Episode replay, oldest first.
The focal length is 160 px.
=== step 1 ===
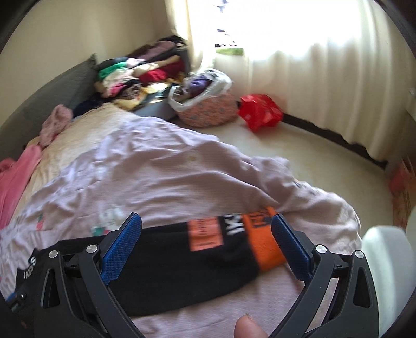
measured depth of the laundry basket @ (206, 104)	122.6 cm
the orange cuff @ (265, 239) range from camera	17.1 cm
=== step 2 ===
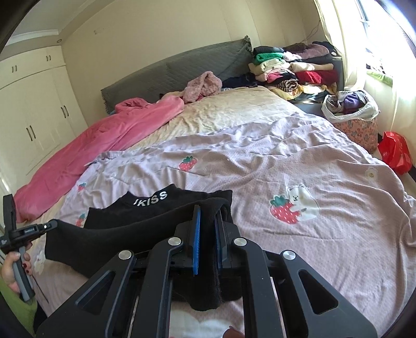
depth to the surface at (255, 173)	34.2 cm
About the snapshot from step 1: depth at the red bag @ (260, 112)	113.1 cm
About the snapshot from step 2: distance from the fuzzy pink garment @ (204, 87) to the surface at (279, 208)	152.3 cm
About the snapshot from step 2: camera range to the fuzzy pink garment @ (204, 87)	146.8 cm
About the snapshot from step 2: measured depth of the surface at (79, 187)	60.2 cm
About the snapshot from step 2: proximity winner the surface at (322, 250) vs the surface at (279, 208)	the surface at (322, 250)
